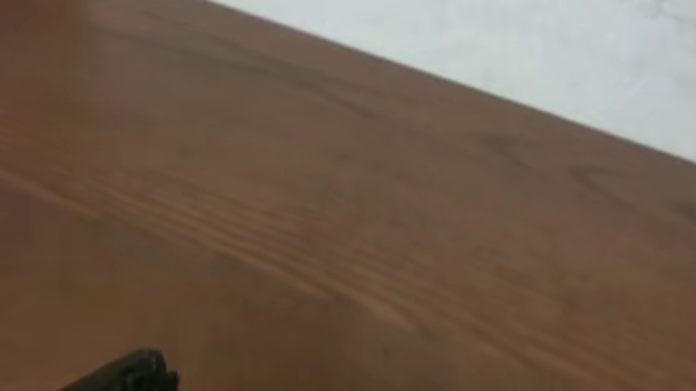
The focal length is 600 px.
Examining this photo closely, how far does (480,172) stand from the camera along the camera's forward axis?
52.4 cm

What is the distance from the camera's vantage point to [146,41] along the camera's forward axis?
0.609 meters

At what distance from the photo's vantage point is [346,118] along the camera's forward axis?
55.5 cm

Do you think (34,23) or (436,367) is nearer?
(436,367)

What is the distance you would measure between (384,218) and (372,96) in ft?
0.592

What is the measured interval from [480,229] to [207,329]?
21.4 cm

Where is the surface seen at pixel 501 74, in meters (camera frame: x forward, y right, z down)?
(0.626, 0.165, -0.130)

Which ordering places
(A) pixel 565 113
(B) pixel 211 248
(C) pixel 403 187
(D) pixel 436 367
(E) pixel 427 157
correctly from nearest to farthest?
(D) pixel 436 367, (B) pixel 211 248, (C) pixel 403 187, (E) pixel 427 157, (A) pixel 565 113

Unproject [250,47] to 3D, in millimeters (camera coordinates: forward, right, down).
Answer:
(634, -97, -153)

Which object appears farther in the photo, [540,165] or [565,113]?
[565,113]

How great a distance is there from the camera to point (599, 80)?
58.9 cm

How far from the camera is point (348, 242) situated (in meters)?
0.432

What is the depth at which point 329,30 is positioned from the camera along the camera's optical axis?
0.670m

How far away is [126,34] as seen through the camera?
2.019 ft

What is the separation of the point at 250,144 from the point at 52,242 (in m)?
0.161

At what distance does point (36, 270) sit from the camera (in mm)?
379

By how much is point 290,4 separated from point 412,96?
0.584ft

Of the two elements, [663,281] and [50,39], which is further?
[50,39]

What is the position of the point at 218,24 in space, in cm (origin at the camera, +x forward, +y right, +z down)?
(66.3, -13.4, -18.2)

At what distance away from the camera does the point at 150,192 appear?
1.457 ft

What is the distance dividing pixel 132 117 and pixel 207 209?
127 mm

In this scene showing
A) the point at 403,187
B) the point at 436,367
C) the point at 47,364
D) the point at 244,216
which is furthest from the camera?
the point at 403,187

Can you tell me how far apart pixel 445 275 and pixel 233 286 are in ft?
0.462
